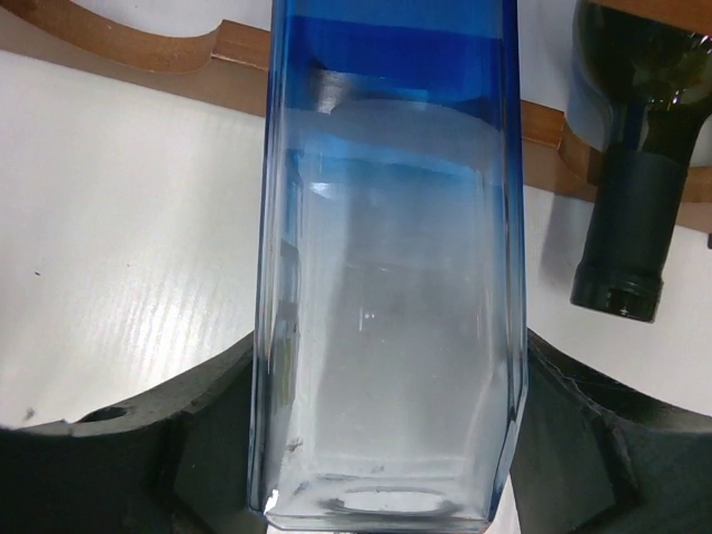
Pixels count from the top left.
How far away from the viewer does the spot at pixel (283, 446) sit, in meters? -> Estimated at 0.11 meters.
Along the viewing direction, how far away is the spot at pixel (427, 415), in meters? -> Its depth is about 0.11 meters.
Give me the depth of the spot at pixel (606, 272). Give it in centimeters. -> 16 centimeters, roughly.
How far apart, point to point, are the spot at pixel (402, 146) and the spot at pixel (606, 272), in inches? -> 4 inches or so.
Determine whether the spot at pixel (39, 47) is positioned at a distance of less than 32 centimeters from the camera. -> Yep.
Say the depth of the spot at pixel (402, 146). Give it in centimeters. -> Roughly 12 centimeters.
